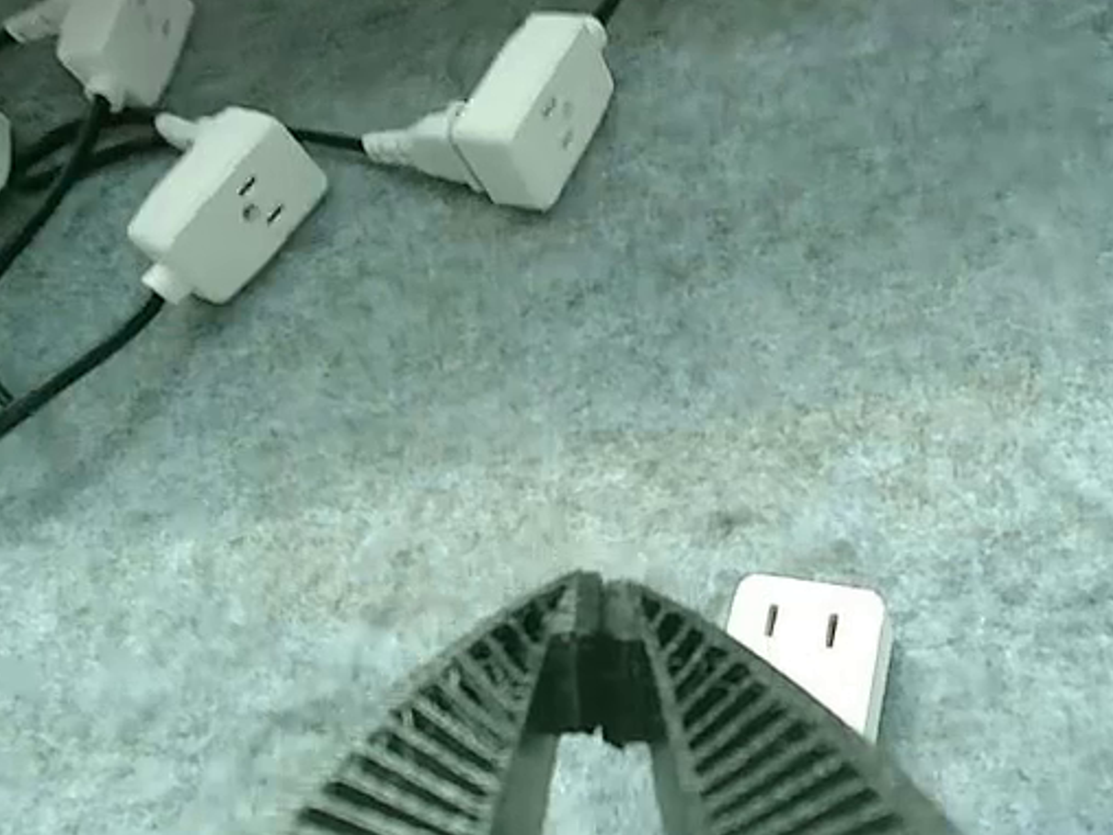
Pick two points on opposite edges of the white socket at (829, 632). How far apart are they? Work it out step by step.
Real span ≈ 3.4 cm
Opposite edges: (754, 575), (886, 676)
Span in the image = √((886 - 754)² + (676 - 575)²) = 166 px
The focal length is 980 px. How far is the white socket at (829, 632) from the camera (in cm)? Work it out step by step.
Depth = focal length × real span / span in the image = 980 × 3.4 / 166 = 20.1 cm
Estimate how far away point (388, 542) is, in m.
0.255
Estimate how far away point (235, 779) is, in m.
0.235
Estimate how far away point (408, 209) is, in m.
0.308
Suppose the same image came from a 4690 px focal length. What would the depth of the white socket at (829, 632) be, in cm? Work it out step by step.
Depth = focal length × real span / span in the image = 4690 × 3.4 / 166 = 96.1 cm
